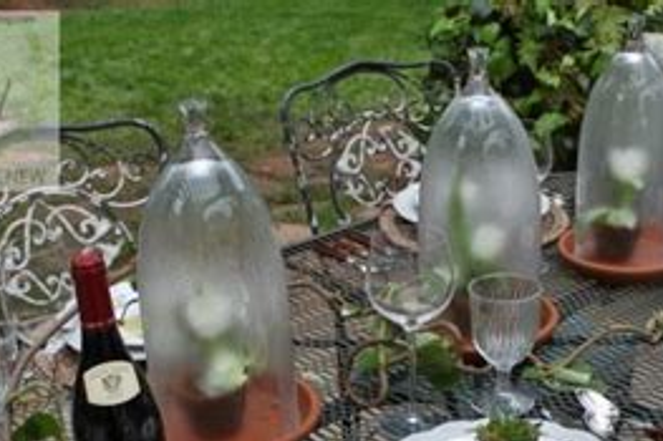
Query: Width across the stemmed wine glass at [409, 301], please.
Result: I'd say 0.09 m.
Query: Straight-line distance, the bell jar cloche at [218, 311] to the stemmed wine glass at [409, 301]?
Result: I get 0.24 m.
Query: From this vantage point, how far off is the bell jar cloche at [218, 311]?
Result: About 1.76 m.
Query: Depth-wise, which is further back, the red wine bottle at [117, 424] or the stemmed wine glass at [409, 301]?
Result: That's the stemmed wine glass.
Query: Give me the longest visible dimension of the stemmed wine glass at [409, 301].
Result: Estimated 0.22 m.
